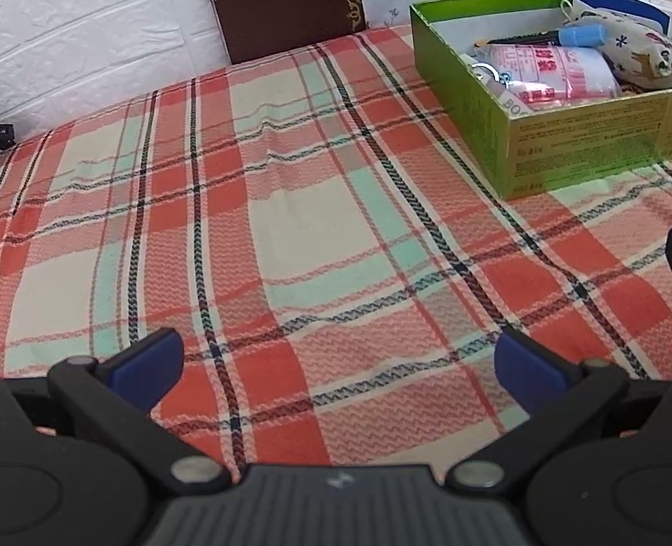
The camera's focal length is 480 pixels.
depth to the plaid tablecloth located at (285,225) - 32 cm
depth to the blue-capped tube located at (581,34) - 33 cm
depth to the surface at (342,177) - 35 cm
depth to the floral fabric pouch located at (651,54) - 29 cm
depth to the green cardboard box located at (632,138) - 28 cm
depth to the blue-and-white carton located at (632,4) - 34 cm
